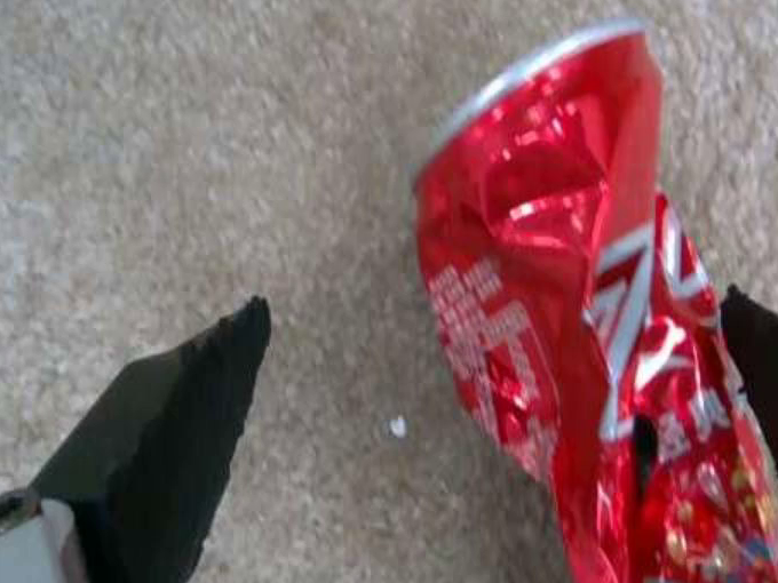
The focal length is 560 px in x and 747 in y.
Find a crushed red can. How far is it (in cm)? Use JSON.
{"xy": [573, 297], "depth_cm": 9.7}
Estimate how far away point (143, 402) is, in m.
0.078
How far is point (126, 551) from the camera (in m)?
0.068
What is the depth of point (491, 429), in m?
0.119
